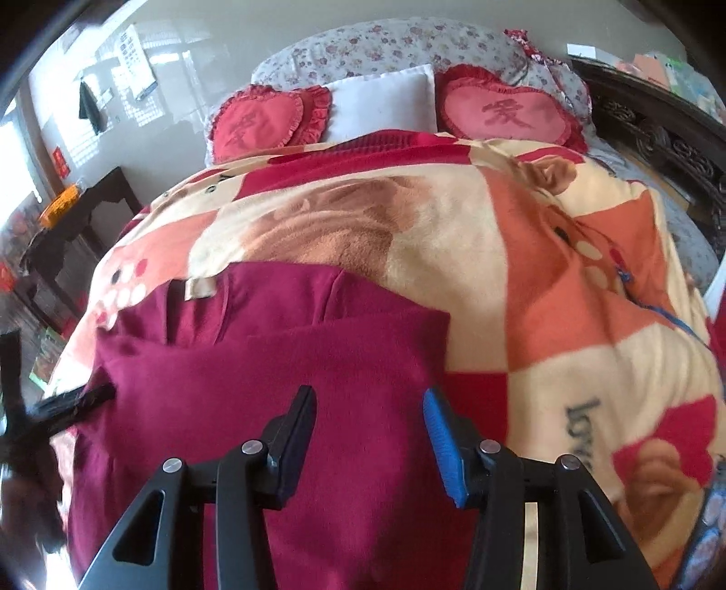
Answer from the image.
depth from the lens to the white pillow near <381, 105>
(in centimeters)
53.3 cm
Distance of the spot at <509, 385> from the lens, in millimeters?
163 mm
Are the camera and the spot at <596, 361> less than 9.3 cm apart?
no
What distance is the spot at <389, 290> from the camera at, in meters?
0.178 m
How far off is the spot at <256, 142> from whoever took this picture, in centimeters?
58.3 cm
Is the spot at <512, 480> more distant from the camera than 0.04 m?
yes
